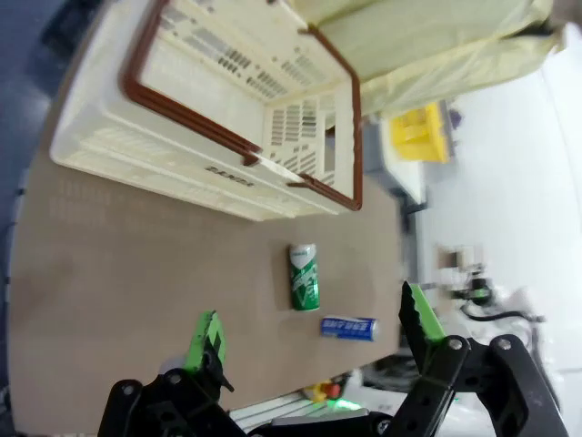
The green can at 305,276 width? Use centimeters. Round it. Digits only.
6
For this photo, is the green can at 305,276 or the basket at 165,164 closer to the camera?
basket
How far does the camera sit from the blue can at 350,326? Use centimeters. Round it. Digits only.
70
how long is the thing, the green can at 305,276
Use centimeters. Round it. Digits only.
13
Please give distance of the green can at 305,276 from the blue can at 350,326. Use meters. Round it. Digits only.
0.17
